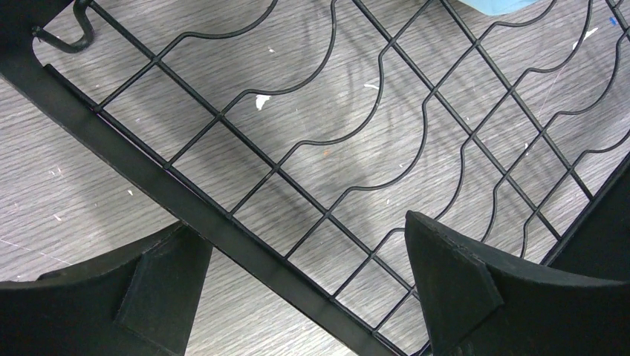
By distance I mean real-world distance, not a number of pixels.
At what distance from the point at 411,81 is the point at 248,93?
0.10 metres

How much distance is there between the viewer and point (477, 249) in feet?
0.31

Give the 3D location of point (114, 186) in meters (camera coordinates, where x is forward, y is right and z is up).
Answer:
(0.160, -0.101, -0.003)

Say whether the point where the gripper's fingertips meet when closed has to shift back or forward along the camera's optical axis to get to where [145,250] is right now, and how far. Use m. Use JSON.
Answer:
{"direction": "back", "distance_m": 0.056}

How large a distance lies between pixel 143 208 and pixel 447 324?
0.489 feet

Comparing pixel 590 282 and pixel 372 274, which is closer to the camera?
pixel 590 282

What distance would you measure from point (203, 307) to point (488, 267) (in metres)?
0.15

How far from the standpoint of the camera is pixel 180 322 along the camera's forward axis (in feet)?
0.36

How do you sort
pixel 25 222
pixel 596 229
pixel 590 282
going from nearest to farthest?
pixel 590 282 < pixel 25 222 < pixel 596 229

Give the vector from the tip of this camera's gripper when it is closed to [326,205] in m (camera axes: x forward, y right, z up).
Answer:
(0.041, 0.009, 0.003)

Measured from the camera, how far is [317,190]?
188 mm

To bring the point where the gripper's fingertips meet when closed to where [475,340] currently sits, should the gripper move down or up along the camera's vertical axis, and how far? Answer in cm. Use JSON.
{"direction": "down", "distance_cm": 2.5}

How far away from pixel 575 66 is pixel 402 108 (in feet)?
0.46

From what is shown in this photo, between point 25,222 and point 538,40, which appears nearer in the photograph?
point 25,222

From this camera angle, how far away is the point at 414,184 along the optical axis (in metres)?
0.20

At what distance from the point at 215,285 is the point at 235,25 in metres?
0.14

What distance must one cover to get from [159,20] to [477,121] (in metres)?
0.20

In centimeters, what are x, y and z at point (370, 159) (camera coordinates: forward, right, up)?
(19.4, 3.4, 1.2)

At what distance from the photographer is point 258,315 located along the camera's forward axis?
18.6 centimetres

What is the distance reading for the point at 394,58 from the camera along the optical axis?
0.627 feet

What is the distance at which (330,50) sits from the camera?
17.8cm

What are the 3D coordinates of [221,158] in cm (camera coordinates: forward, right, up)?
(17.2, -5.0, 1.2)

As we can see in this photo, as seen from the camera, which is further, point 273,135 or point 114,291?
point 273,135

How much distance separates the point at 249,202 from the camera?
0.586 feet

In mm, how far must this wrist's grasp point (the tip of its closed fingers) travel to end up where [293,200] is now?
37

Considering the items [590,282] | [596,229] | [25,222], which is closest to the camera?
[590,282]

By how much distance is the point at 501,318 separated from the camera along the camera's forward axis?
73 millimetres
